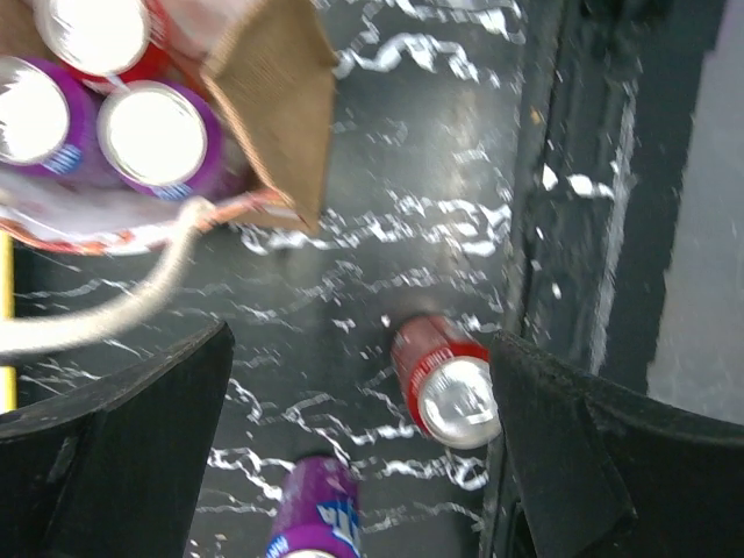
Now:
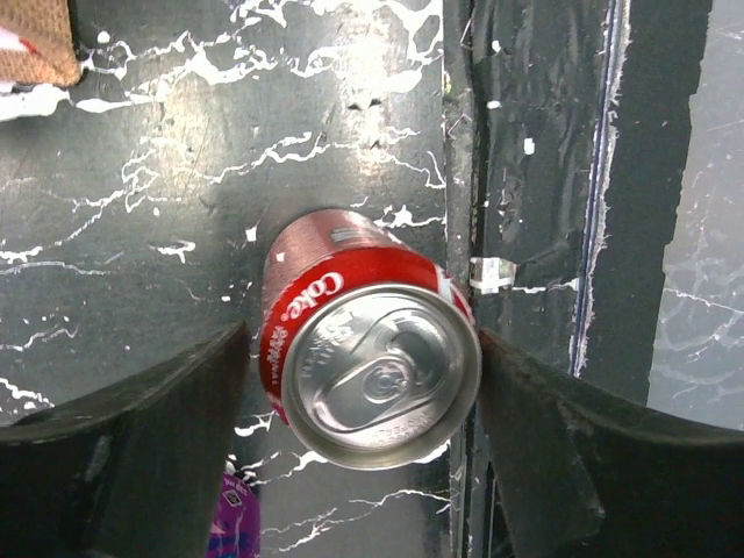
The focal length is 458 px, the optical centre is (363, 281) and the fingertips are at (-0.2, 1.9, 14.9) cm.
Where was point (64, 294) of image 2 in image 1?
[280, 340]
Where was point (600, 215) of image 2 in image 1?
[601, 339]
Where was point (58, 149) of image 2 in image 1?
[296, 263]
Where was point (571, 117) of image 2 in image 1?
[584, 277]
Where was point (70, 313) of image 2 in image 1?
[280, 350]
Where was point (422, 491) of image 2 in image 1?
[464, 507]
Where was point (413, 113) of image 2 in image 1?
[486, 265]
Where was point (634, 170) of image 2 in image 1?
[625, 313]
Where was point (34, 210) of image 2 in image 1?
[276, 292]
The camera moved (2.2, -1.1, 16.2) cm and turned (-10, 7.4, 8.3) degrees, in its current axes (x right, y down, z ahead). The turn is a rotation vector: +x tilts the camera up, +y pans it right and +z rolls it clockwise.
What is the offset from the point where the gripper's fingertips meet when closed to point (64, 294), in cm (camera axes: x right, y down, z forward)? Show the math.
In image 1: (280, 340)
Lens distortion: small
Without the rotation = (280, 340) rotated by (10, -7.4, -8.3) degrees = (222, 276)
Shift in x = 222 - 64 = 158 px
Pixels from centre = 222 - 363 = -141 px
Depth = (focal length * move right - pixels from centre * move ahead) / shift = (458 * 2.2 - (-141) * 16.2) / 158 = (1007.6 - (-2284.2)) / 158 = 3291.8 / 158 = 20.8 cm
Right of the camera: about -13.8 cm
Down from the camera: about 0.6 cm
From the fingertips = (right, down, depth) - fingertips = (-13.8, 0.6, 20.8) - (-0.2, 1.9, 14.9) = (-13.6, -1.3, 5.9) cm
Between the fingers? no
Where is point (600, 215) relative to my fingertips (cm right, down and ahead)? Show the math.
In image 1: (601, 339)
Lens distortion: small
Without the rotation = (601, 339) rotated by (10, -7.4, -8.3) degrees = (530, 229)
Shift in x = 530 - 600 = -70 px
Pixels from centre = 530 - 363 = 167 px
Depth = (focal length * move right - pixels from centre * move ahead) / shift = (458 * 2.2 - 167 * 16.2) / (-70) = (1007.6 - 2705.4) / (-70) = -1697.8 / (-70) = 24.3 cm
Right of the camera: about 12.7 cm
Down from the camera: about -3.6 cm
From the fingertips = (right, down, depth) - fingertips = (12.7, -3.6, 24.3) - (-0.2, 1.9, 14.9) = (12.9, -5.5, 9.4) cm
Between the fingers? no
